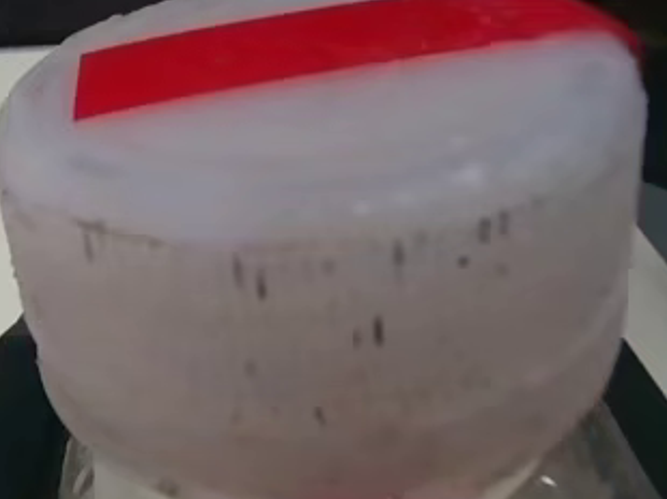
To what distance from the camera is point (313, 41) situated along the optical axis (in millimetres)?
61

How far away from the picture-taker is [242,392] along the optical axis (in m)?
0.06

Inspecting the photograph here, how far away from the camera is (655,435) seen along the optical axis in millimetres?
71

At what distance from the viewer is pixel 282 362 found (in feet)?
0.18

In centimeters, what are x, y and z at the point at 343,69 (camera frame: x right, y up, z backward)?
(0.1, 1.3, -5.9)

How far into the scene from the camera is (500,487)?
2.47 inches

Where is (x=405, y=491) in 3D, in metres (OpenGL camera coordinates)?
(0.005, -0.016, -0.059)

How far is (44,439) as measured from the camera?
6.5cm

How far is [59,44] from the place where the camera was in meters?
0.07

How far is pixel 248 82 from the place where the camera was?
0.06 m

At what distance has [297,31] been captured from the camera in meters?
0.06
